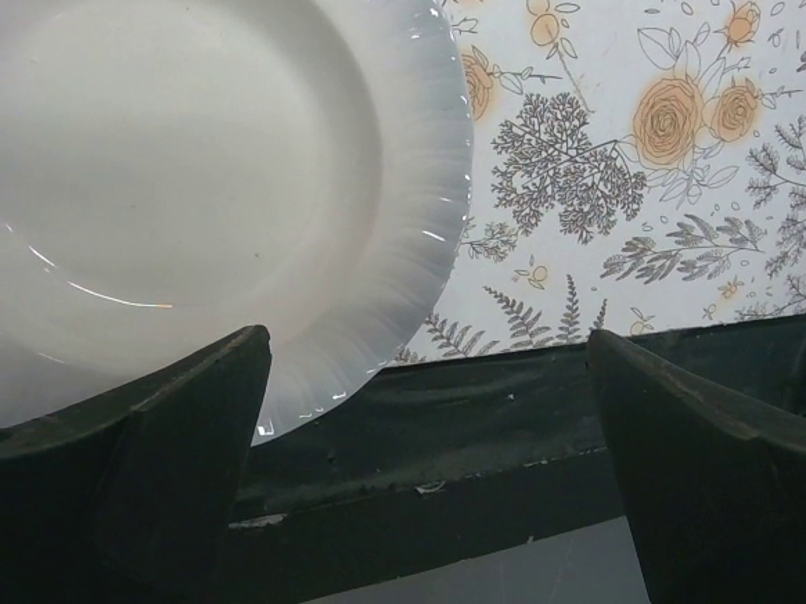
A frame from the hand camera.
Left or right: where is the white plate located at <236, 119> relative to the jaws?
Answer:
Left
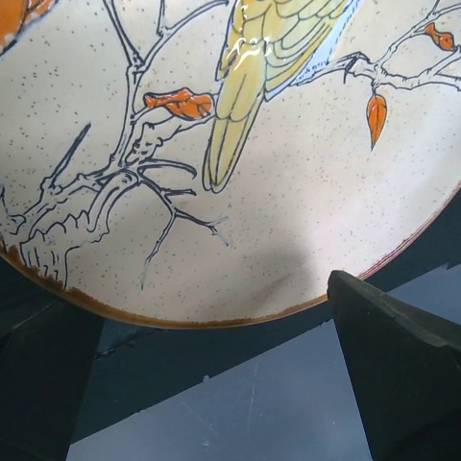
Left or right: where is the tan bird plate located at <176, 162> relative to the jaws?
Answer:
Left
